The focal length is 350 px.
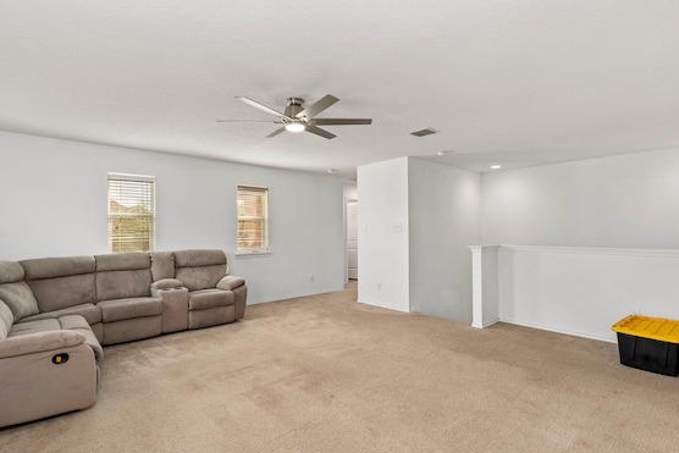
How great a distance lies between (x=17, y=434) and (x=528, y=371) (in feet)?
12.8

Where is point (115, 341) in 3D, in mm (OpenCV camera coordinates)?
(-2566, 1317, 3986)

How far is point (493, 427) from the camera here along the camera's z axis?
222cm

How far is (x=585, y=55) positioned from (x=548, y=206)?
14.9ft

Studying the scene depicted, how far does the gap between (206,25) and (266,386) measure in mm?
2625

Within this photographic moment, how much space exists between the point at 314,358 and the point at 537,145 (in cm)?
418

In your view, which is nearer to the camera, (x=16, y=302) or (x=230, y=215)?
(x=16, y=302)

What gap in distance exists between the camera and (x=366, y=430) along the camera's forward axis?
7.25ft

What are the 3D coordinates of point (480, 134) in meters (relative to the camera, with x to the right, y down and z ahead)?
(1.75, -1.13, 4.32)

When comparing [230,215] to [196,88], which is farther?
[230,215]

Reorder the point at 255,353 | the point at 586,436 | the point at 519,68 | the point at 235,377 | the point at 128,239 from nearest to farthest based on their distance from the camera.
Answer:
the point at 586,436
the point at 519,68
the point at 235,377
the point at 255,353
the point at 128,239

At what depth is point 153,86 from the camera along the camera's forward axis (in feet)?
9.29

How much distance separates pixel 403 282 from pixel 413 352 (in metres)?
1.96

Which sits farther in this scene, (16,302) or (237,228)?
(237,228)

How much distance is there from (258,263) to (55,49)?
4.39 metres

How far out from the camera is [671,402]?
2549mm

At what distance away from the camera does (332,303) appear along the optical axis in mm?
6115

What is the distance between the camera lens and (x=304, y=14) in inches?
74.9

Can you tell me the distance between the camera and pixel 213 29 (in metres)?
2.05

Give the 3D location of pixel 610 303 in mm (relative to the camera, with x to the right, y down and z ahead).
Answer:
(3168, 903, 4038)

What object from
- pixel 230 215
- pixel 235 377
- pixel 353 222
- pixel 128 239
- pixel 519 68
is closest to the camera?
pixel 519 68

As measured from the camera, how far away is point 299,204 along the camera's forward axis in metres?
6.90

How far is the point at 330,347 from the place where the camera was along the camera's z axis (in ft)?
12.5
